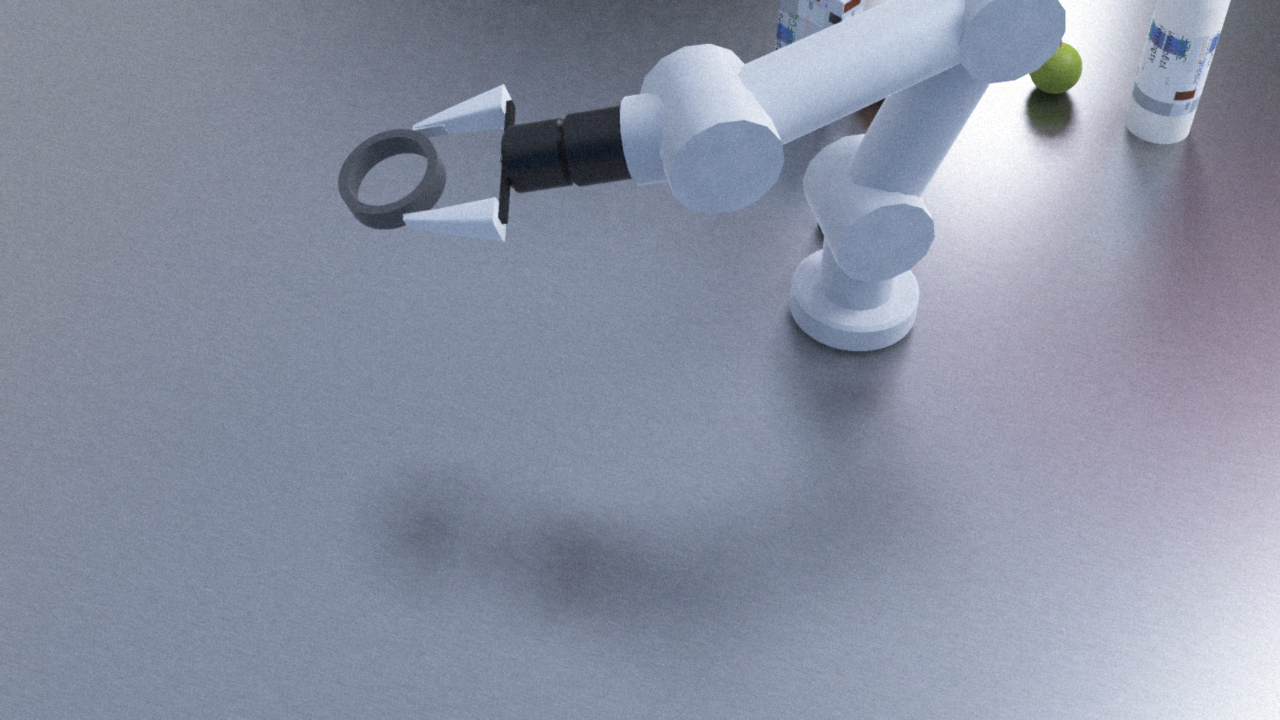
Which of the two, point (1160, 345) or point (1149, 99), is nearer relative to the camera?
point (1160, 345)

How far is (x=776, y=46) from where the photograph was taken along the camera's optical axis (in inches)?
80.00

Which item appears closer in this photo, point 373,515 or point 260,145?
point 373,515

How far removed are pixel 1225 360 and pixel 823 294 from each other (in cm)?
41.7

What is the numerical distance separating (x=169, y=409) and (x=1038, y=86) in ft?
3.535

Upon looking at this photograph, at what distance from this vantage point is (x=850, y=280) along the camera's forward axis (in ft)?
5.683

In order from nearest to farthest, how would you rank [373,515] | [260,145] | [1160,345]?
[373,515], [1160,345], [260,145]

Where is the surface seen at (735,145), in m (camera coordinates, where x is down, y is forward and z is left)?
(-0.178, 1.433, -0.079)

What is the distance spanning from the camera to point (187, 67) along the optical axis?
2080 millimetres

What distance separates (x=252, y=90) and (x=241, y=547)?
691mm

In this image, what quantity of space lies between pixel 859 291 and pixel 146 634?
75.7 cm

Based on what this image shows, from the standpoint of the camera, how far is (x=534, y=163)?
1.491m

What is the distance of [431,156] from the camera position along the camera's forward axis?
5.039 feet

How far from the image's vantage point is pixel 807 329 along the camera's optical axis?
5.818ft

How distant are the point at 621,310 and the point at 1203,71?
727 mm

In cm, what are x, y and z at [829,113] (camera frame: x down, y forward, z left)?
(-21.3, 149.2, -16.4)

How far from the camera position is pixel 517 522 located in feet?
5.251

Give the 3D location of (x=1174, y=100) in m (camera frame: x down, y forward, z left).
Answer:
(-0.296, 1.973, -0.610)

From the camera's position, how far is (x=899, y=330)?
1.762 metres

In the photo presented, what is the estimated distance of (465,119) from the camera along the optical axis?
5.102 feet

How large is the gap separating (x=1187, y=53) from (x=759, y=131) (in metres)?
0.730

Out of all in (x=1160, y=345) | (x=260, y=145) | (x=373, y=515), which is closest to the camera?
(x=373, y=515)
